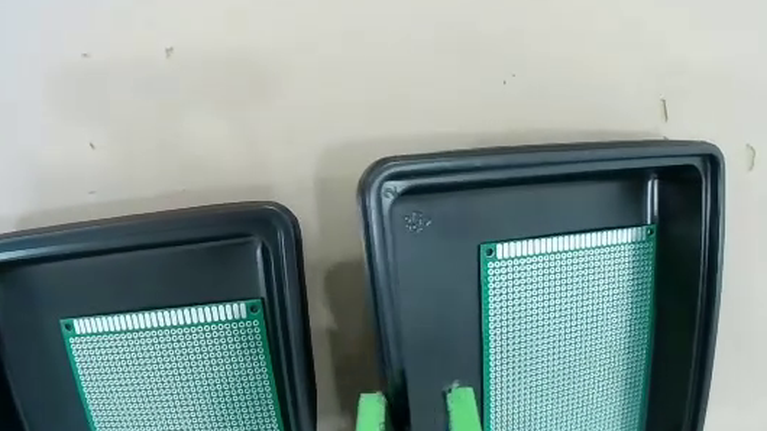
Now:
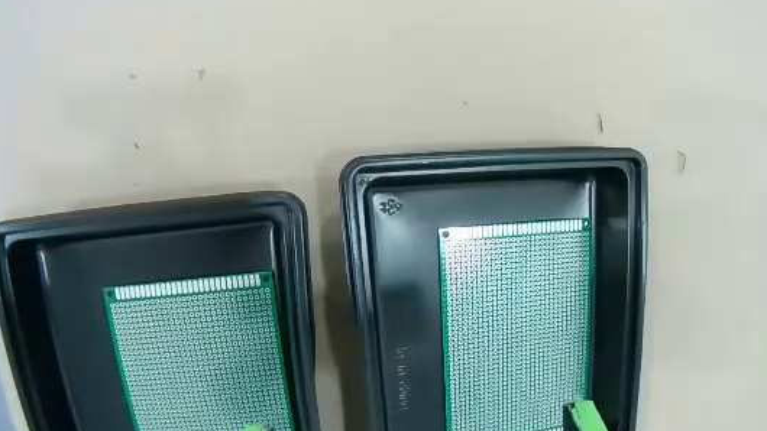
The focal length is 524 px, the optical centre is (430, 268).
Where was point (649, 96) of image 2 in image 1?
[718, 79]
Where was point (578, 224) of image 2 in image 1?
[637, 235]
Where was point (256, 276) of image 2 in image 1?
[242, 306]
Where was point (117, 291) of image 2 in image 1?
[76, 324]
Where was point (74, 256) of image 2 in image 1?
[24, 283]
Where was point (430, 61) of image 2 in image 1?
[460, 30]
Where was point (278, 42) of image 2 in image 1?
[266, 8]
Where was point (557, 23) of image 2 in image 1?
out of view
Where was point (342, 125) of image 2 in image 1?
[348, 111]
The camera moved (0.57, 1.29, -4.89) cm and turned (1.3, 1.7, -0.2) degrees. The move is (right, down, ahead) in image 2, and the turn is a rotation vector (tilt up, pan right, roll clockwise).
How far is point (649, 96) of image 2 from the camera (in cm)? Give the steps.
Match in image 1: (718, 79)
Lens distortion: too large to triangulate
Depth ≈ 25.4 cm
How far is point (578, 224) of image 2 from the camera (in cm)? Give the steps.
Match in image 1: (637, 235)
Lens distortion: too large to triangulate
Depth ≈ 25.5 cm
